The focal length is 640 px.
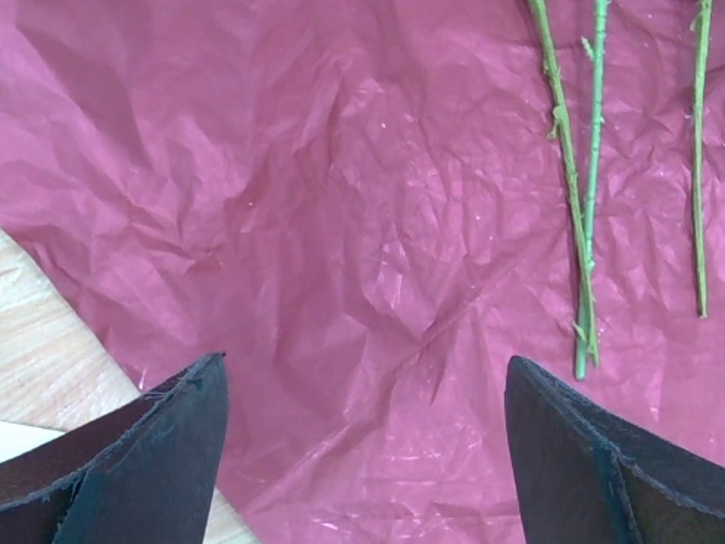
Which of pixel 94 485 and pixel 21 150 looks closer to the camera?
pixel 94 485

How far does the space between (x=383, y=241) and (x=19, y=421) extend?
192mm

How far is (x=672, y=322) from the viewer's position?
0.35 meters

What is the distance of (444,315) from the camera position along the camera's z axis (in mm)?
331

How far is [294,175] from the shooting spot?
1.070 feet

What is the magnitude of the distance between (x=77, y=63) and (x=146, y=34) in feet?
0.12

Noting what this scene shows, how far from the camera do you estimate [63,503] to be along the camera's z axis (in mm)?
68

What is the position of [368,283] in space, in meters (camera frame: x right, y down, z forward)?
(0.003, 0.006, 0.325)

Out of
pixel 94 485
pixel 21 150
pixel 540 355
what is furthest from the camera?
pixel 540 355

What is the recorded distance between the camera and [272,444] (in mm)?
305

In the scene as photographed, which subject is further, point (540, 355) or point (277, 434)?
point (540, 355)

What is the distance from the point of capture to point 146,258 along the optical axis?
30.9cm

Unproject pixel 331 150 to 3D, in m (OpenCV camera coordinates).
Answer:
(-0.016, -0.062, 0.330)

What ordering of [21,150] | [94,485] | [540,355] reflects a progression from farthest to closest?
[540,355], [21,150], [94,485]

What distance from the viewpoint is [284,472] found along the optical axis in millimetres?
303

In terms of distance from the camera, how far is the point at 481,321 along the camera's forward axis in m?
0.33

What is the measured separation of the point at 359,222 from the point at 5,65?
17.2cm

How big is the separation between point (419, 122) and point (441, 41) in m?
0.05

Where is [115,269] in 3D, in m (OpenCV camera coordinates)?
(-0.118, -0.001, 0.306)

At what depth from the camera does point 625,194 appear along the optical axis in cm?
35.8

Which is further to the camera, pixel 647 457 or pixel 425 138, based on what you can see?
pixel 425 138

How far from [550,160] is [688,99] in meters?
0.10

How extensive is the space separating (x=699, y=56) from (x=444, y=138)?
15.9 cm
